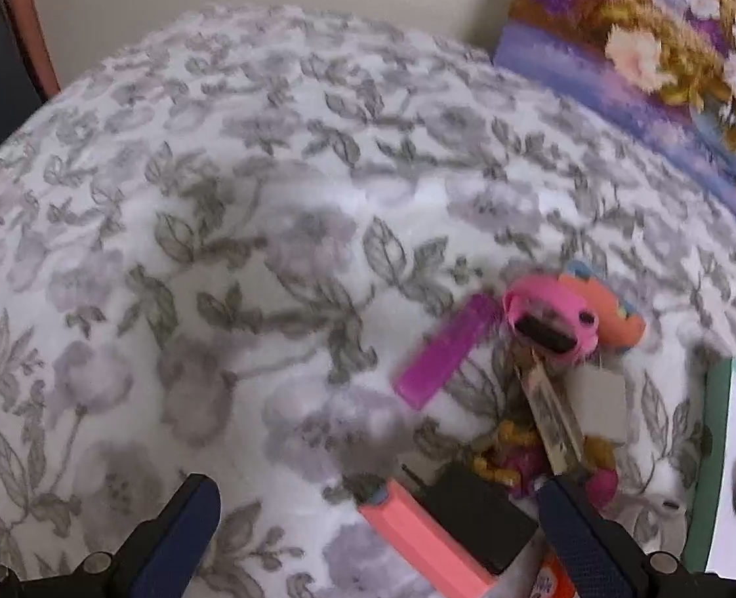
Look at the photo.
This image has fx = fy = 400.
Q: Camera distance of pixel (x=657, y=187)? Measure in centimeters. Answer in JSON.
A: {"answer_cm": 32.8}
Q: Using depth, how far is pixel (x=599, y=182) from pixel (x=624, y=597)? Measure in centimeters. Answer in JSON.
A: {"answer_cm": 35.0}
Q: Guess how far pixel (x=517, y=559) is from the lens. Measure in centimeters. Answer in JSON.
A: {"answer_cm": 16.7}
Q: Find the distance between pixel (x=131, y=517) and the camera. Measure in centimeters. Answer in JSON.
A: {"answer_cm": 16.6}
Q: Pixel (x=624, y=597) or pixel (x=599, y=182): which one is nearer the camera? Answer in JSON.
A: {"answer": "pixel (x=624, y=597)"}
